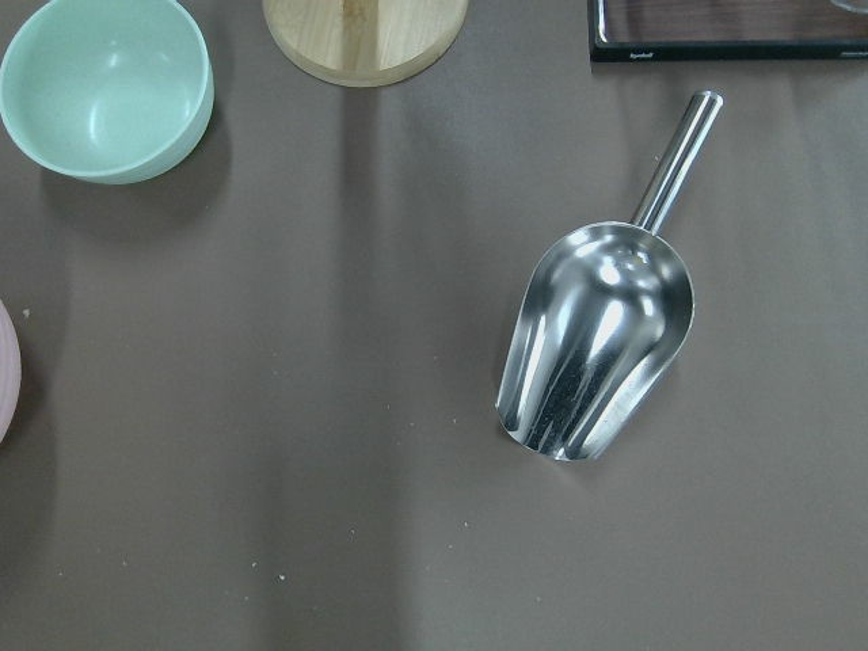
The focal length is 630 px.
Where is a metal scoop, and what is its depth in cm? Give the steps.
Position in the image: (606, 308)
Edges: (572, 233), (690, 322)
Span in the image = sqrt((690 - 572)^2 + (322 - 233)^2) = 148 px
True span ≈ 8.6 cm
Depth = focal length * true span / span in the image = 630 * 8.6 / 148 = 36.6 cm
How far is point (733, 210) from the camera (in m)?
0.418
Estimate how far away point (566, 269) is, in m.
0.375
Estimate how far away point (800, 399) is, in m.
0.395
